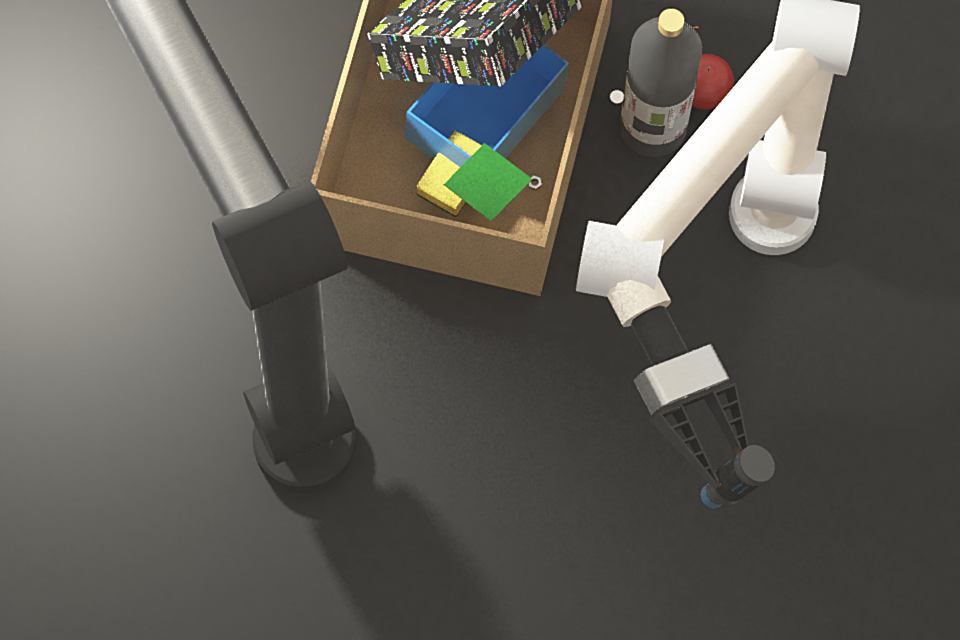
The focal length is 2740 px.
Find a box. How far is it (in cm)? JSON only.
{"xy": [465, 38], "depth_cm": 332.4}
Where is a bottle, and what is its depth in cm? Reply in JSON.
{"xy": [660, 84], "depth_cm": 336.9}
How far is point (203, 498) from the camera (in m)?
3.409
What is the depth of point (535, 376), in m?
3.470
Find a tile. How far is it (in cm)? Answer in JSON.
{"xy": [487, 182], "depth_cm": 343.7}
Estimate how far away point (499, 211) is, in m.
3.419
